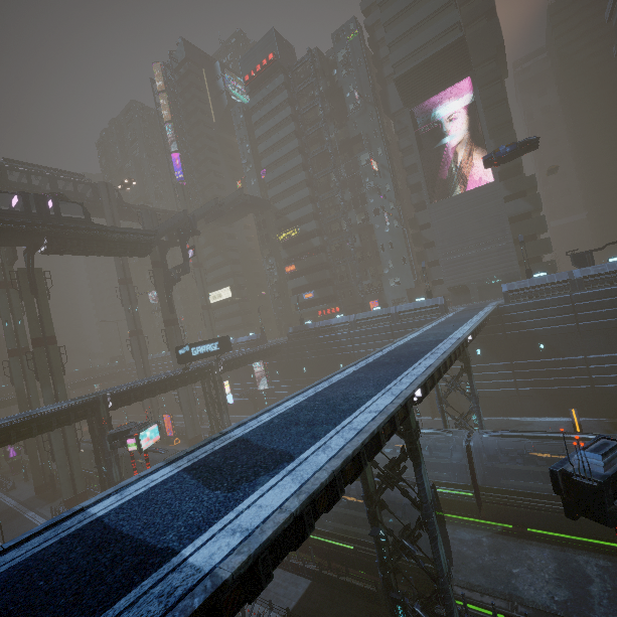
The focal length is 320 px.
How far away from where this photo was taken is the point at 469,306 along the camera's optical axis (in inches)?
1609

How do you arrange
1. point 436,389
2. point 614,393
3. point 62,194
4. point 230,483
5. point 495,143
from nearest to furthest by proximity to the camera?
point 230,483
point 436,389
point 614,393
point 62,194
point 495,143

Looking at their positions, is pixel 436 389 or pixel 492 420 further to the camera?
pixel 492 420

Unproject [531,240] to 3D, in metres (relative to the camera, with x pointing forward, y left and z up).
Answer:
(44.13, -30.12, 9.19)

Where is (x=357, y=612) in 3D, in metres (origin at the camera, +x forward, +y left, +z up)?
(16.07, -2.47, -15.31)

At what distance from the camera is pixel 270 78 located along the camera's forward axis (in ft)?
197

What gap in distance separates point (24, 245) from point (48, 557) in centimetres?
4101

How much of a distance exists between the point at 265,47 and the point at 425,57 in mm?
31998

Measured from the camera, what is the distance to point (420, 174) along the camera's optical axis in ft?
157

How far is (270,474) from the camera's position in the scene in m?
6.39

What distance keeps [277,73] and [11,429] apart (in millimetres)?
64827

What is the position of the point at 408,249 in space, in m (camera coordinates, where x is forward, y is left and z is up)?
(51.94, -15.91, 9.45)

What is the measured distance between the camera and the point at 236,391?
59092 millimetres

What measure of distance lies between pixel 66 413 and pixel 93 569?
30.2m

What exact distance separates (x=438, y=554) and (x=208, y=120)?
8884 cm

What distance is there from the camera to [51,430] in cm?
2733

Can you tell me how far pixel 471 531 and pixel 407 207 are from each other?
53.6 meters

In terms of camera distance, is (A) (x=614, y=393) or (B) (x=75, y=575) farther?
(A) (x=614, y=393)

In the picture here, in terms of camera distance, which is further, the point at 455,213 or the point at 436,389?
the point at 455,213

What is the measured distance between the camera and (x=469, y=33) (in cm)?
4590

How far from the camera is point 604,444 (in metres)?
9.51

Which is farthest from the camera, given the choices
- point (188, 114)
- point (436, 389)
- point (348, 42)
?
point (188, 114)

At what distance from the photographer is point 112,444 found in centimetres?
2527
